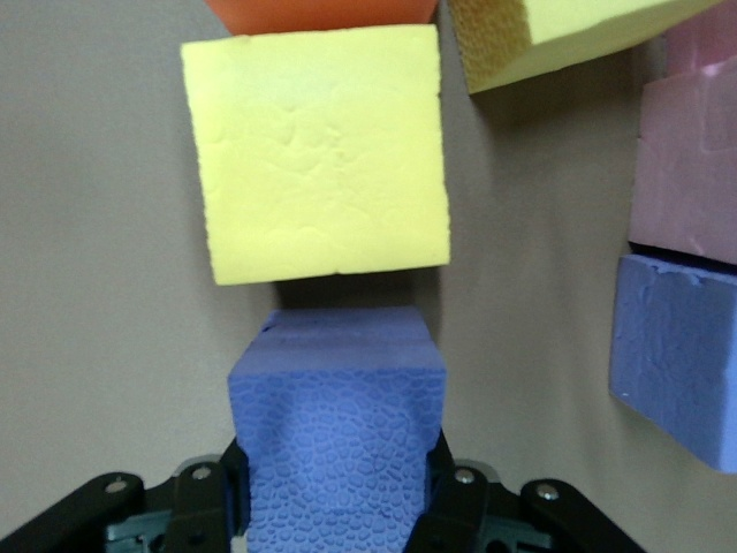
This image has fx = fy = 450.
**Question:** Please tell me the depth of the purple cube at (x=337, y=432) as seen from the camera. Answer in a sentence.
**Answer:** From where the picture was taken, the purple cube at (x=337, y=432) is about 123 mm away.

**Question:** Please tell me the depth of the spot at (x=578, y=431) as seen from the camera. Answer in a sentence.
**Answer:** From where the picture was taken, the spot at (x=578, y=431) is about 194 mm away.

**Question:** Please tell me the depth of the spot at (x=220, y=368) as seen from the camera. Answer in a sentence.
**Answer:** From where the picture was taken, the spot at (x=220, y=368) is about 181 mm away.

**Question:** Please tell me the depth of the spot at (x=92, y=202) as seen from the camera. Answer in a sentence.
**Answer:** From where the picture was taken, the spot at (x=92, y=202) is about 165 mm away.

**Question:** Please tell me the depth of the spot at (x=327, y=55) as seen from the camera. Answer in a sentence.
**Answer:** From where the picture was taken, the spot at (x=327, y=55) is about 107 mm away.

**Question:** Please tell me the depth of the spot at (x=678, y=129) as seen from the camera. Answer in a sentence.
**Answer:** From where the picture was taken, the spot at (x=678, y=129) is about 149 mm away.

